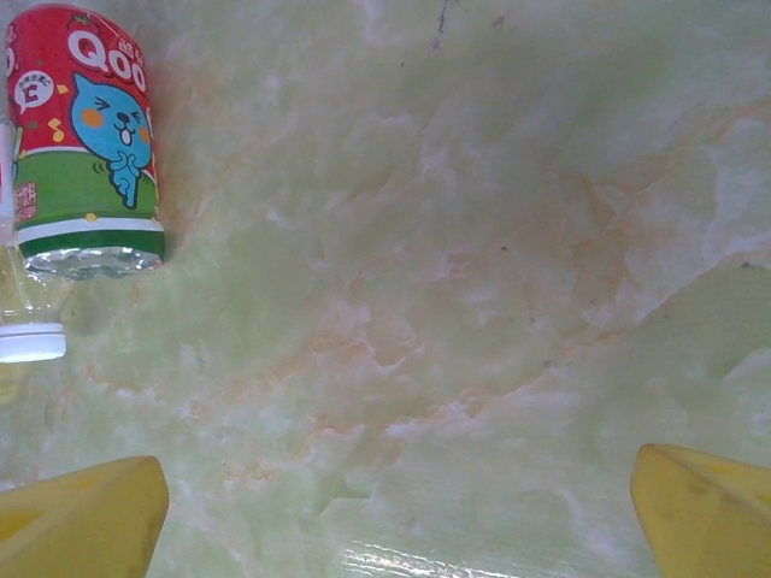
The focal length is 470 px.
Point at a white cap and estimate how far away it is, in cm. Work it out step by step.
Pixel: (25, 342)
Opposite edges: (33, 323), (33, 360)
Size in the image = 360 − 323 = 37 px
Real size ≈ 2.0 cm
Depth = focal length × real size ÷ size in the image = 470 × 2.0 ÷ 37 = 25.4 cm
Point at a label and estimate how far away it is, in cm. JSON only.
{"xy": [78, 105], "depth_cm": 21.1}
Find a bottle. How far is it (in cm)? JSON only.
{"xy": [33, 298], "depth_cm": 24.8}
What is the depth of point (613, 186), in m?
0.147
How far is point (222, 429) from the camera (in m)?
0.226
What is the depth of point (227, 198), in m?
0.230
